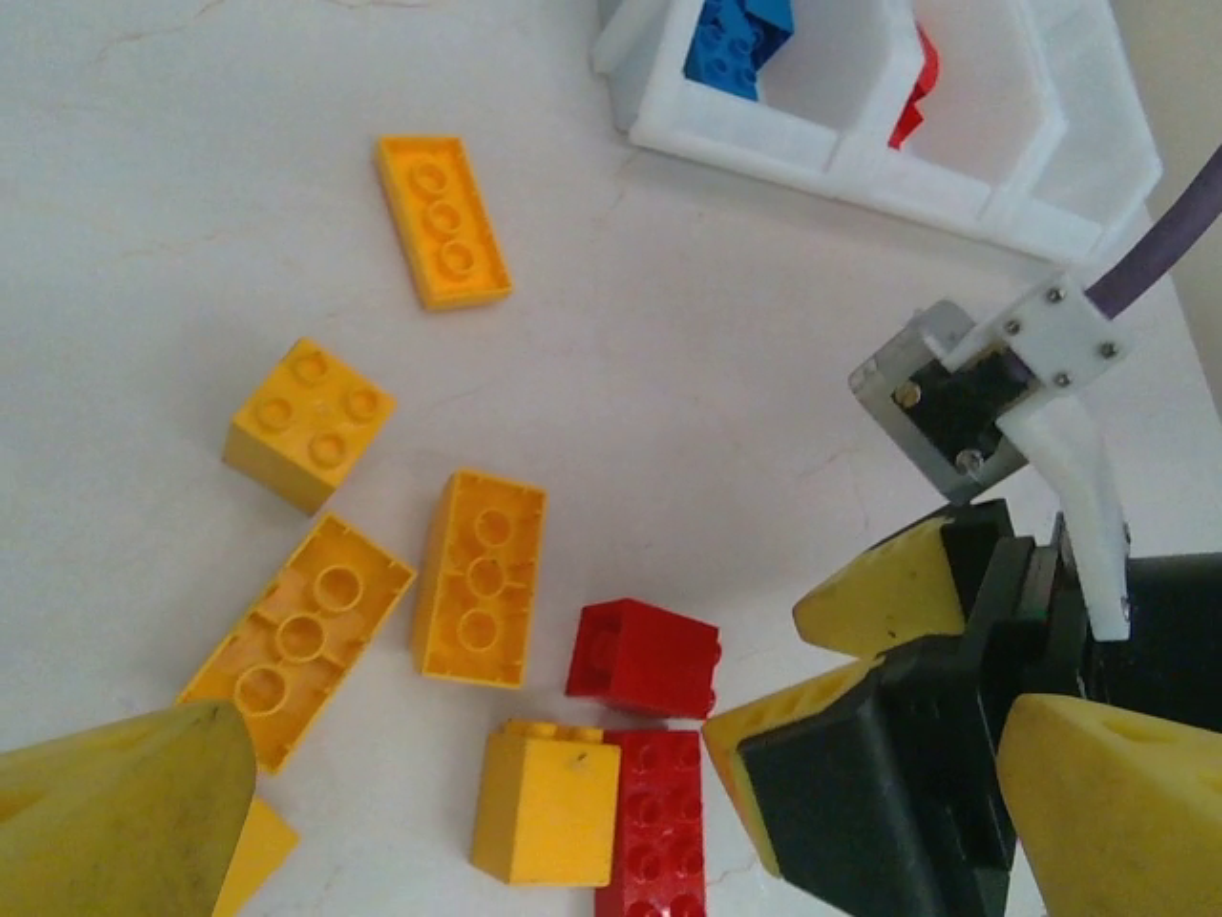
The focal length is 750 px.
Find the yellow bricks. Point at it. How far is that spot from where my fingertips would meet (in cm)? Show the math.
Where the fingertips would meet: pixel (624, 736), depth ~ 9.4 cm
Yellow bricks: pixel (480, 579), depth ~ 23.5 cm
Ahead = object depth - fingertip depth = 23.5 - 9.4 = 14.1 cm
Right of the fingertips ~ -4.3 cm
Down from the fingertips ~ 0.3 cm
Total distance = sqrt(ahead**2 + right**2 + down**2) = sqrt(14.1**2 + (-4.3)**2 + 0.3**2) = 14.7 cm
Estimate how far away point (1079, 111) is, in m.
0.491
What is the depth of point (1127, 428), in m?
0.515
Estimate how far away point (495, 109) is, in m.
0.308
